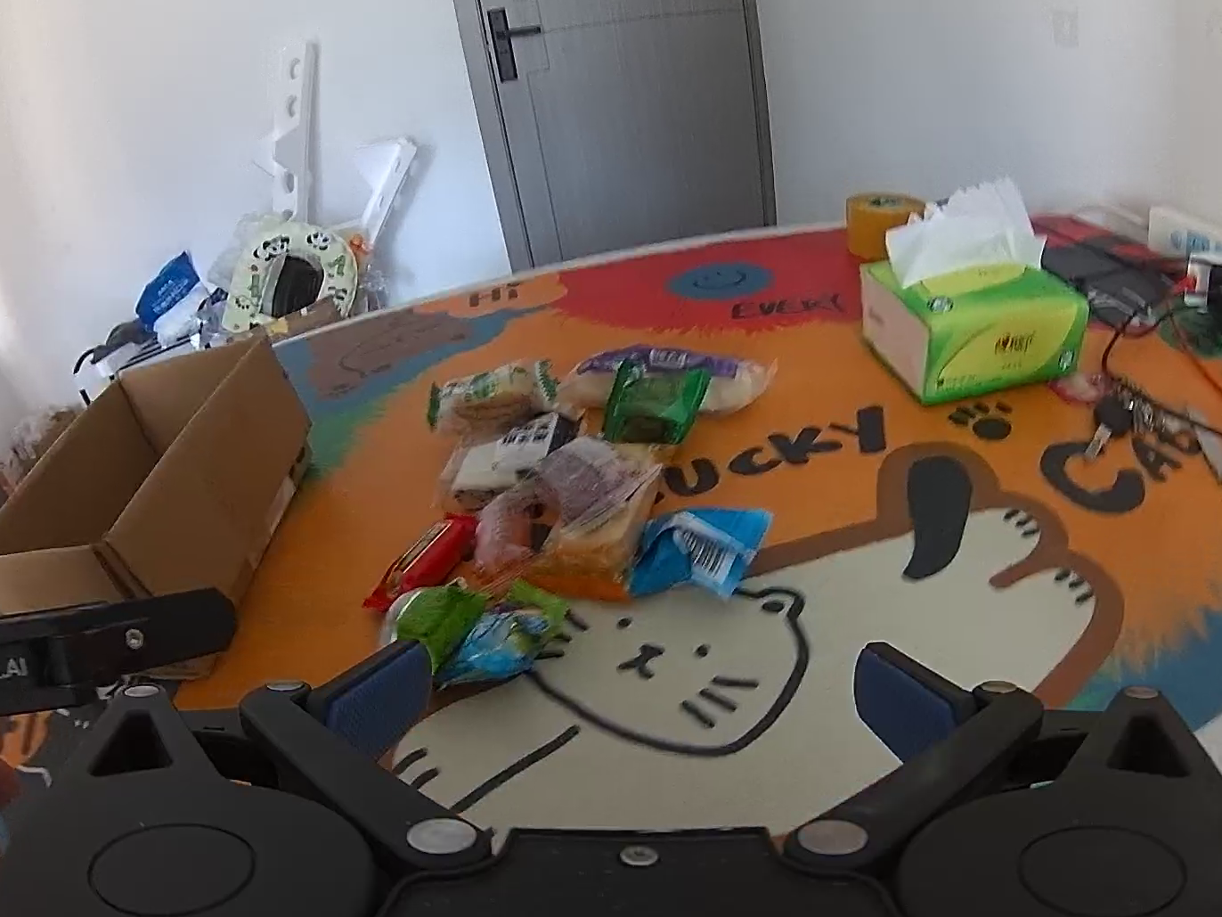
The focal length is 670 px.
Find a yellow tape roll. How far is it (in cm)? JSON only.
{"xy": [875, 214], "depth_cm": 56.0}
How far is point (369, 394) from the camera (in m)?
0.506
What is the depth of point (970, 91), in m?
0.861
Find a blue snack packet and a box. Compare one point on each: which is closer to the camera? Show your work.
Blue snack packet: pixel (706, 547), depth: about 28.0 cm
Box: pixel (978, 331), depth: about 34.9 cm
Depths: 28.0 < 34.9
Closer: blue snack packet
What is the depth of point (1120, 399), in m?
0.349
